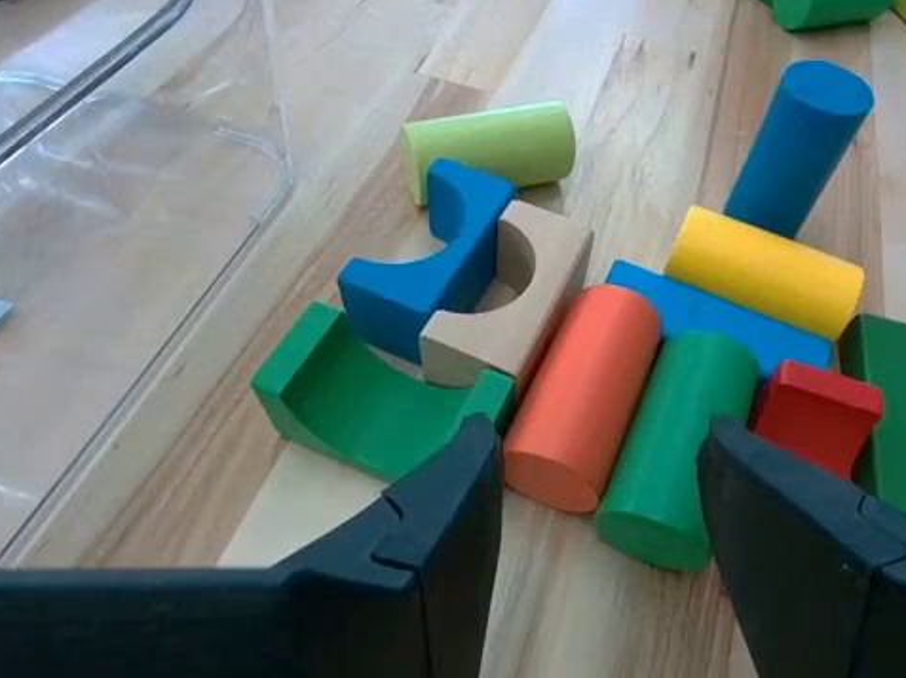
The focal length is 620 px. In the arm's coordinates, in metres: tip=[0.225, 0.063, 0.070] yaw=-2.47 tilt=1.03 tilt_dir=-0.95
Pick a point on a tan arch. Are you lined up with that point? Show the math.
Tan arch: at (508, 312)
Spot straight below the gripper: (563, 569)
Error right in the image ≈ -0.017 m
Error up in the image ≈ 0.059 m
Image right, in the arm's axes = (cos(yaw), sin(yaw)) = (cos(-2.47), sin(-2.47)) = (-0.783, -0.622)
Image up, in the arm's axes = (-sin(yaw), cos(yaw)) = (0.622, -0.783)
Move = error right × image right + error up × image up = -0.017 × (-0.783, -0.622) + 0.059 × (0.622, -0.783) = (0.050, -0.036) m
New position = tip + move = (0.225, 0.063) + (0.050, -0.036) = (0.275, 0.027) m
Distance to move = √(0.050² + (-0.036)²) = 0.062 m
Lined up (within 0.02 m)? 0.062 ≥ 0.02, so no
